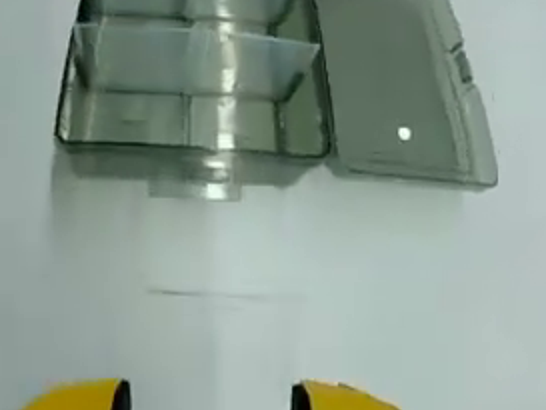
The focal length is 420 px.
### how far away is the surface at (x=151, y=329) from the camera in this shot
7.2 inches

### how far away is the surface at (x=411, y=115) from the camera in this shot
9.1 inches

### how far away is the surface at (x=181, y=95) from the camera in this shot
8.5 inches

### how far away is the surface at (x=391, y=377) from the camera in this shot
8.3 inches

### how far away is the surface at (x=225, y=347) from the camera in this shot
7.5 inches

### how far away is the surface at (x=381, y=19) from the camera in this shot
9.6 inches

